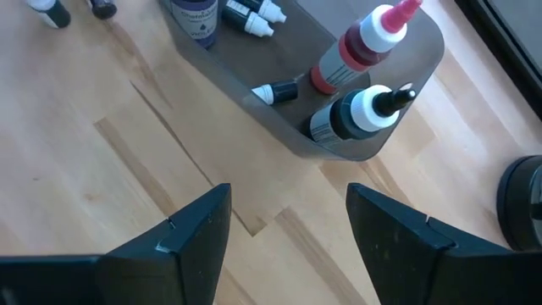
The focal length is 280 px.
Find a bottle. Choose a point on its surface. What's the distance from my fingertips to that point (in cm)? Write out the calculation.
Where the fingertips would meet: pixel (296, 199), depth ~ 10.9 cm
Bottle: pixel (362, 47), depth ~ 19.2 cm
Forward = object depth - fingertip depth = 19.2 - 10.9 = 8.3 cm
Right of the fingertips ~ 5.4 cm
Down from the fingertips ~ -9.2 cm
Distance = sqrt(forward**2 + right**2 + down**2) = sqrt(8.3**2 + 5.4**2 + (-9.2)**2) = 13.5 cm
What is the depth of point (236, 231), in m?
0.239
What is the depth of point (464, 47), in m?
0.329
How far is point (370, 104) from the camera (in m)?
0.170
